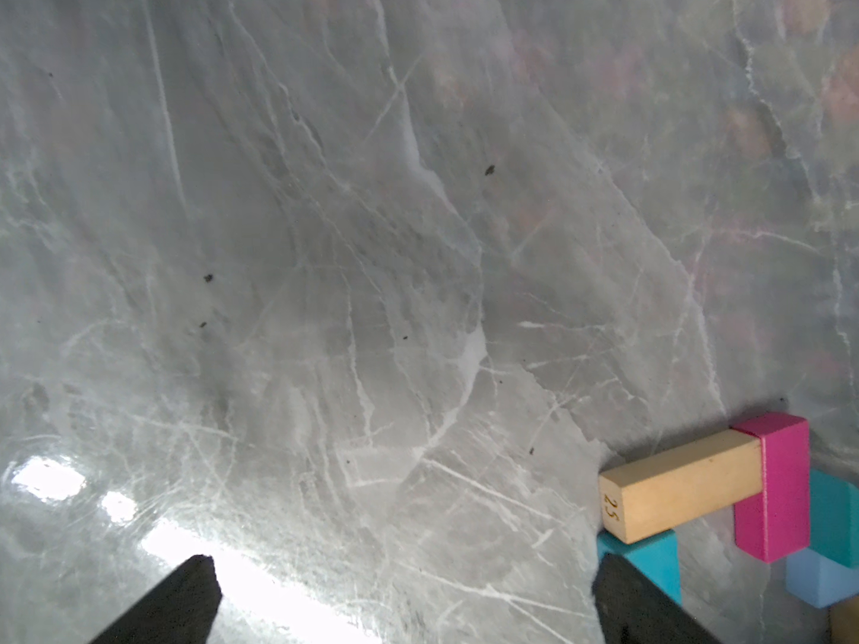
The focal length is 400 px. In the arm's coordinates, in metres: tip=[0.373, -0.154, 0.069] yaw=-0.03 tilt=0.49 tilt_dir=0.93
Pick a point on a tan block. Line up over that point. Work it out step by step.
Tan block: at (682, 484)
Going straight down, the gripper lands at: (374, 480)
Error right in the image: about 0.130 m
Error up in the image: about -0.011 m
Image right, in the arm's axes = (cos(yaw), sin(yaw)) = (cos(-0.03), sin(-0.03)) = (1.000, -0.030)
Image up, in the arm's axes = (-sin(yaw), cos(yaw)) = (0.030, 1.000)
Move = error right * image right + error up * image up = 0.130 * (1.000, -0.030) + (-0.011) * (0.030, 1.000) = (0.130, -0.015) m
Target = tip + move = (0.373, -0.154) + (0.130, -0.015) = (0.503, -0.169) m
Length of the move = sqrt(0.130^2 + (-0.015)^2) = 0.131 m
Already lined up (within 0.02 m)? 0.131 >= 0.02, so no
